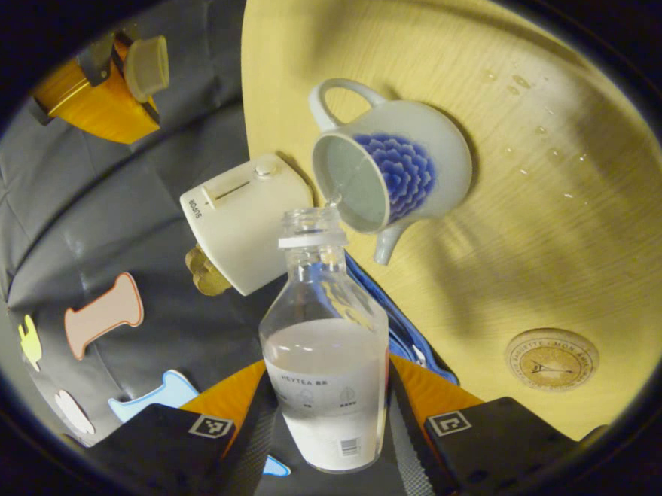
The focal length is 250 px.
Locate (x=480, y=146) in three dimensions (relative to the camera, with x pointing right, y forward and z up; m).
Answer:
(0.089, 0.112, 0.070)

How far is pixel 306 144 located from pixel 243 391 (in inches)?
10.75

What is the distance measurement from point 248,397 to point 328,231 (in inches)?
3.73

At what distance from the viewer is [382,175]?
9.4cm

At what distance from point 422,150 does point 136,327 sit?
0.524m

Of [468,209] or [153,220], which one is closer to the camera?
[468,209]

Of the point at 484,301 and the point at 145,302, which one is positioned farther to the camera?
the point at 145,302

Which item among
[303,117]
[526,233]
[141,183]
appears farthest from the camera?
[141,183]

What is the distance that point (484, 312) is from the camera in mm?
176

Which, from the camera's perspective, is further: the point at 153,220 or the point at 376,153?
the point at 153,220

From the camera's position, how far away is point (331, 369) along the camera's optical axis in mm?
87

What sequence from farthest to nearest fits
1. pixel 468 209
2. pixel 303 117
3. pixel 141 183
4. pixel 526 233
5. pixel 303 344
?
1. pixel 141 183
2. pixel 303 117
3. pixel 468 209
4. pixel 526 233
5. pixel 303 344

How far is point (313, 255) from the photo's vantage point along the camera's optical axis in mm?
104

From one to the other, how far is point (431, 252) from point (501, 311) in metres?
0.088

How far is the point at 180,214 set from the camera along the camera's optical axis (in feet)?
1.229

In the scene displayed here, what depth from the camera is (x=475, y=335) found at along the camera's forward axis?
7.70 inches

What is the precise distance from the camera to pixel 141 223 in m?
0.335

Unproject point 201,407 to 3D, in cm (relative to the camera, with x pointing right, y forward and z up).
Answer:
(-5.5, 6.9, -7.7)

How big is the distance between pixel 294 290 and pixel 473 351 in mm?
227

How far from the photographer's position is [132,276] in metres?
0.329

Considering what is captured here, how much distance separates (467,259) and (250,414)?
0.185 metres

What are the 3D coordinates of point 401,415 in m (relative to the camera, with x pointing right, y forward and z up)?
(0.029, 0.071, -0.076)

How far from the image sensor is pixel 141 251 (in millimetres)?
338
